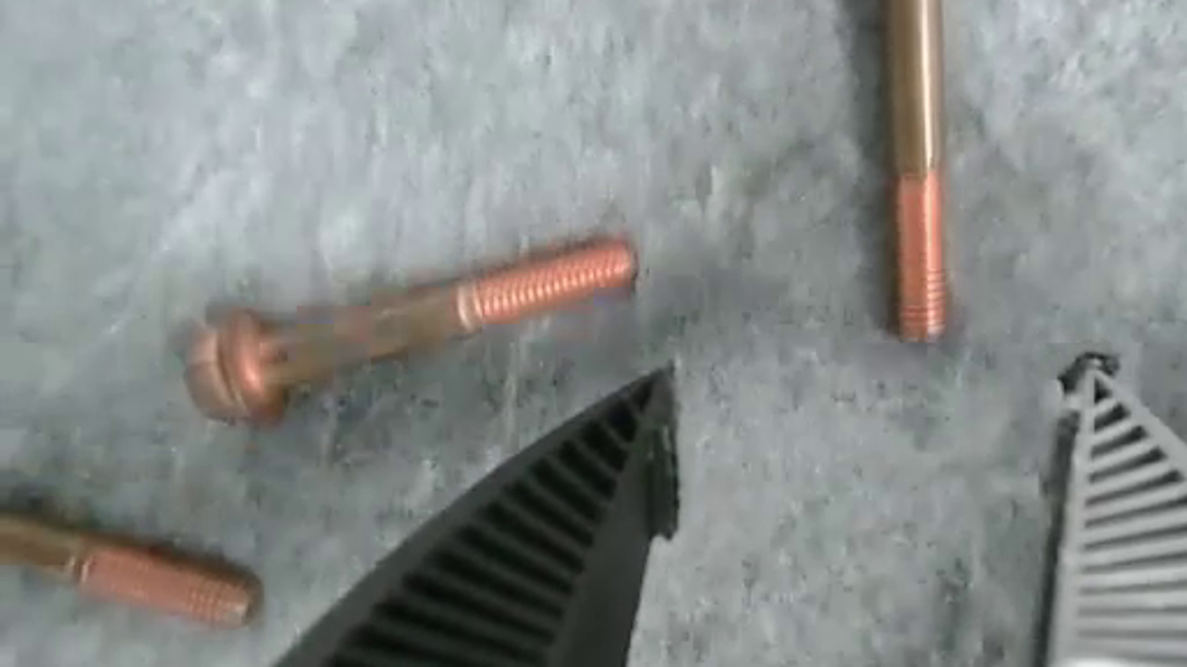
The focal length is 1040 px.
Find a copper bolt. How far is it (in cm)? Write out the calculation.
Pixel: (249, 360)
Edges: (189, 379), (563, 307)
Apparent size = √((563 - 189)² + (379 - 307)²) = 381 px
True size ≈ 6.1 cm
Distance = focal length · true size / apparent size = 1040 · 6.1 / 381 = 16.7 cm
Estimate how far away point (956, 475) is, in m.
0.18
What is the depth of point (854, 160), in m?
0.18
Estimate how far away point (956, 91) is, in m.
0.18
